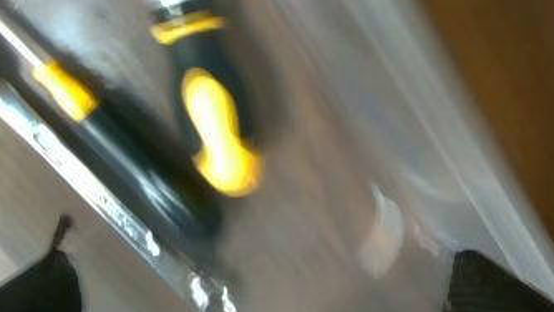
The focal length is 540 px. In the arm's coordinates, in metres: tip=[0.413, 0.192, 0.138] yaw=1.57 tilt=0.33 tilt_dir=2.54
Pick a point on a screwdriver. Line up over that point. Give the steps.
Screwdriver: pixel (216, 121)
Going straight down, the gripper lands at: (202, 138)
Gap right in the picture: about 0.006 m
Gap up in the picture: about 0.007 m
Picture right, in the arm's axes = (cos(yaw), sin(yaw)) = (cos(1.57), sin(1.57)) = (0.001, 1.000)
Picture up, in the arm's axes = (-sin(yaw), cos(yaw)) = (-1.000, 0.001)
Move = gap right * picture right + gap up * picture up = 0.006 * (0.001, 1.000) + 0.007 * (-1.000, 0.001) = (-0.007, 0.006) m
New position = tip + move = (0.413, 0.192) + (-0.007, 0.006) = (0.406, 0.198) m
Length of the move = sqrt((-0.007)^2 + 0.006^2) = 0.009 m
Lined up to begin with (within 0.02 m)? 0.009 < 0.02, so yes
